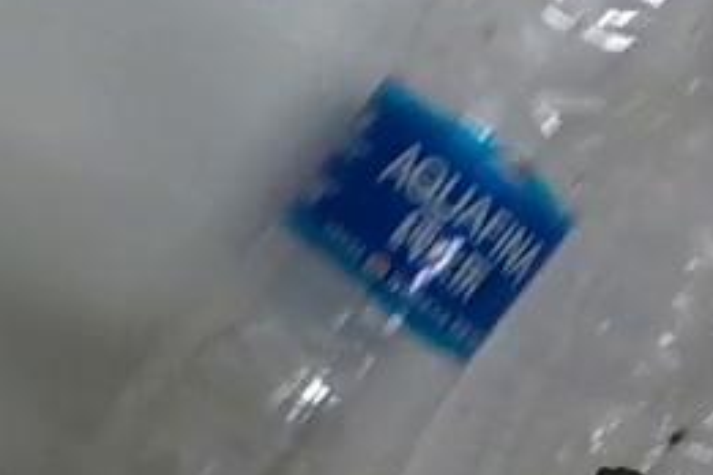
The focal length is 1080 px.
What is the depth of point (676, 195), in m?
0.295
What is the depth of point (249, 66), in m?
0.271
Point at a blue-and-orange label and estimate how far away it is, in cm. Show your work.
Pixel: (413, 206)
Opposite edges: (342, 145), (522, 286)
Size in the image = √((522 - 342)² + (286 - 145)²) = 229 px
True size ≈ 5.0 cm
Depth = focal length · true size / size in the image = 1080 · 5.0 / 229 = 23.6 cm
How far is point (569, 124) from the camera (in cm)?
28.6
